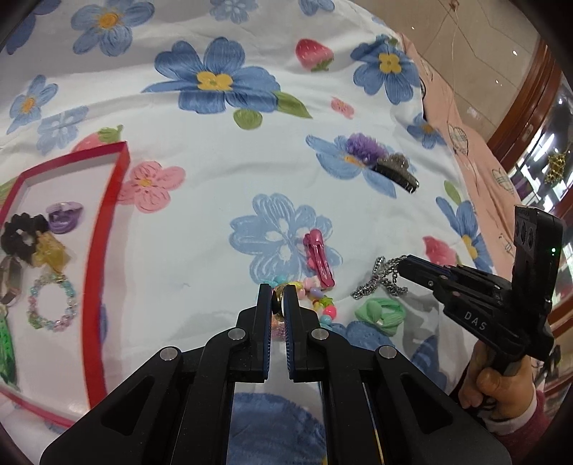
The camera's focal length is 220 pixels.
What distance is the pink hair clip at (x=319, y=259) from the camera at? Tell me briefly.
Roughly 20.5 cm from the viewpoint.

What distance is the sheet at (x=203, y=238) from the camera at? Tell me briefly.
Roughly 19.0 cm from the viewpoint.

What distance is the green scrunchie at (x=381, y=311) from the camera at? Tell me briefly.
Roughly 17.8 cm from the viewpoint.

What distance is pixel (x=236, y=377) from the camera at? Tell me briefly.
Roughly 6.6 cm from the viewpoint.

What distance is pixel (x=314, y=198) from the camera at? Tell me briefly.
Roughly 25.4 cm from the viewpoint.

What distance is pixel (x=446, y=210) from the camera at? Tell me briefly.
Roughly 41.9 cm from the viewpoint.

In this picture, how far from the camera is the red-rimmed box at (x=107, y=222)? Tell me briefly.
About 16.2 cm from the camera.

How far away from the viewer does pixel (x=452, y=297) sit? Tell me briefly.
Around 11.7 cm.

